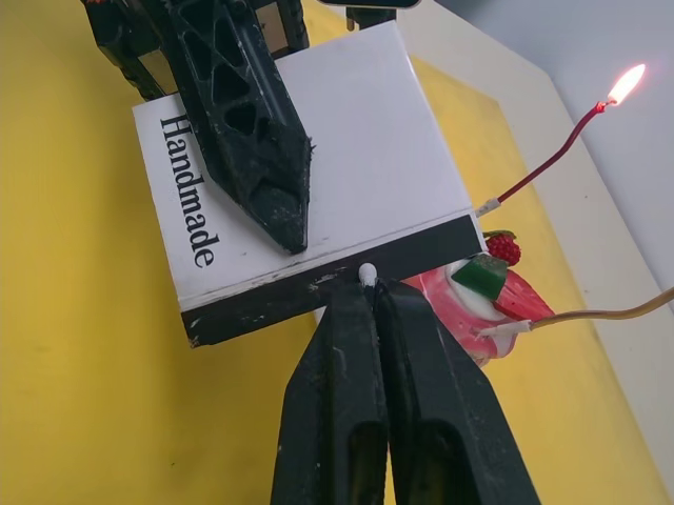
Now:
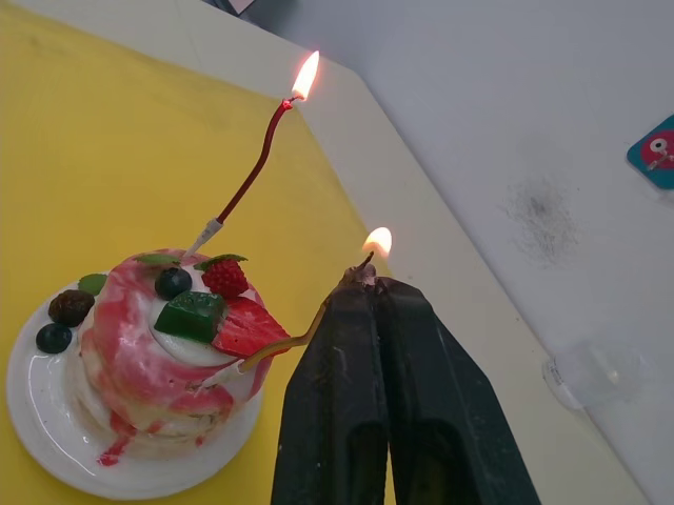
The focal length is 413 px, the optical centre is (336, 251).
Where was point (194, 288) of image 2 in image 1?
[484, 253]
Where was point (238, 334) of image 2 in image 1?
[513, 299]
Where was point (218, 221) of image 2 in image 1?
[499, 200]
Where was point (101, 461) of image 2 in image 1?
hidden
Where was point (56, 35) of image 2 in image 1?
[323, 17]
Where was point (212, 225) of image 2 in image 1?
[491, 203]
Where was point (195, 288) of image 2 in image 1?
[484, 253]
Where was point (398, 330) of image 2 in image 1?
on the gripper
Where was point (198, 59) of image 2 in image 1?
[417, 46]
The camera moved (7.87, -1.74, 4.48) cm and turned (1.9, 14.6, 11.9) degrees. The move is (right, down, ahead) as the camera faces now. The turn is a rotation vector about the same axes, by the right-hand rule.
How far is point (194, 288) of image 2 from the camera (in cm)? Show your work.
Same point in image 1: (484, 253)
Lens distortion: small
Without the rotation = (484, 253) rotated by (-1.9, -14.6, -11.9) degrees = (372, 248)
Disparity in x = 372 − 194 = 178 px
Pixels from centre = 372 − 336 = 36 px
Depth = (focal length × move right − pixels from centre × move ahead) ÷ disparity = (413 × 7.87 − 36 × 4.48) ÷ 178 = (3250.31 − 161.28) ÷ 178 = 3089.03 ÷ 178 = 17.4 cm
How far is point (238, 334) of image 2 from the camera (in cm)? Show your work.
Same point in image 1: (513, 299)
Lens distortion: small
Without the rotation = (513, 299) rotated by (-1.9, -14.6, -11.9) degrees = (406, 284)
Disparity in x = 406 − 238 = 168 px
Pixels from centre = 406 − 336 = 70 px
Depth = (focal length × move right − pixels from centre × move ahead) ÷ disparity = (413 × 7.87 − 70 × 4.48) ÷ 168 = (3250.31 − 313.6) ÷ 168 = 2936.71 ÷ 168 = 17.5 cm
